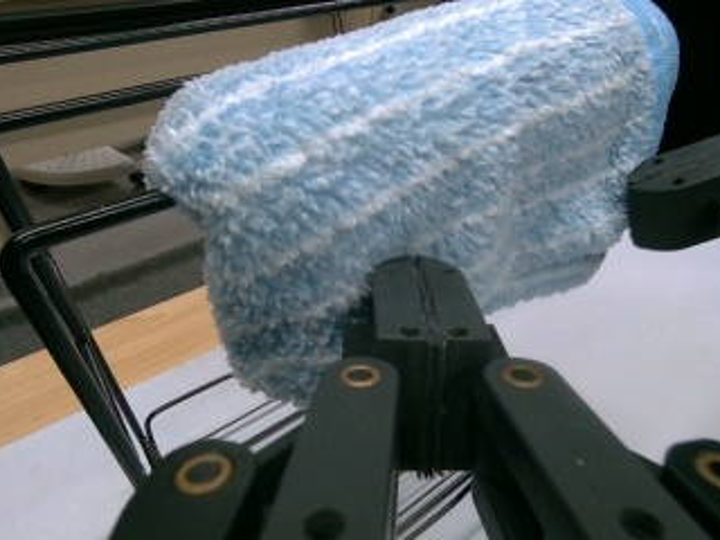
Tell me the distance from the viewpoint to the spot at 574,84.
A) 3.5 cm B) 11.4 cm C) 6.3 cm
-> B
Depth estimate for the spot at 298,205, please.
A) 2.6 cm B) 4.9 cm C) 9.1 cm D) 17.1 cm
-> C
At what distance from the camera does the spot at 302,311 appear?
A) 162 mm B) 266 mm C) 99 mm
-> C
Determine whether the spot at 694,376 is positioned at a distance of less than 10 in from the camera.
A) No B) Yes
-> A
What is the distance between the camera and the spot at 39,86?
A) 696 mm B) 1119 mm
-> B
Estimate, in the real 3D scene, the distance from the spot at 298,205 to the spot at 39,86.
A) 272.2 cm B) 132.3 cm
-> B
